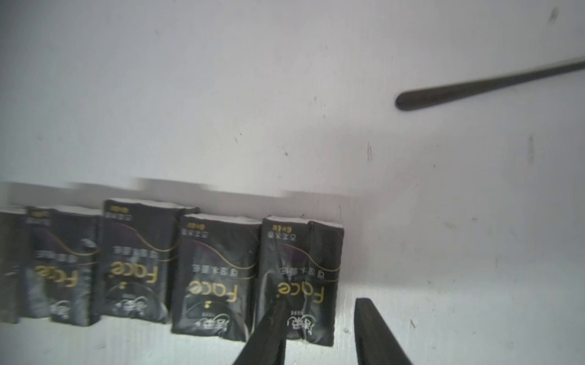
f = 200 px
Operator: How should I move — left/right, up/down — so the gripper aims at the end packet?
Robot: 0.4 cm left, 0.2 cm up
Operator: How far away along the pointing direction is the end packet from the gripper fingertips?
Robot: 1.4 cm
